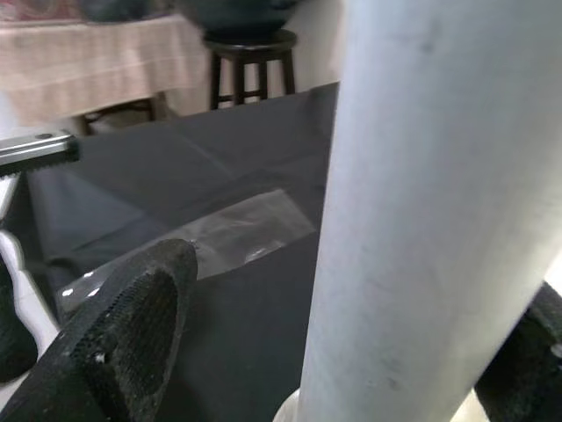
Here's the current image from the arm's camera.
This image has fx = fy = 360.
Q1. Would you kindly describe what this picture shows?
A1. A pale cylindrical object fills the foreground beside dark textured gripper fingers, with a clear plastic piece on a black surface and household furniture blurred behind.

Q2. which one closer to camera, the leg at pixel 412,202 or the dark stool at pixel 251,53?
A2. the leg

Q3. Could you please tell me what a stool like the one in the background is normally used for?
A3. A stool is normally used for sitting on.

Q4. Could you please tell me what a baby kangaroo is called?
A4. A joey

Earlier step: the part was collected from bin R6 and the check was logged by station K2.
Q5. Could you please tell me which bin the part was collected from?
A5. The part was collected from bin R6.

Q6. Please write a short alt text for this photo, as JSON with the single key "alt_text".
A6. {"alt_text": "Close-up of a pale cylinder near dark gripper fingers, above a black surface with a clear plastic piece"}

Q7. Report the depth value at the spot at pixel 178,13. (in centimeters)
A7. 87.4cm

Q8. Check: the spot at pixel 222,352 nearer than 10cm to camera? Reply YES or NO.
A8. NO

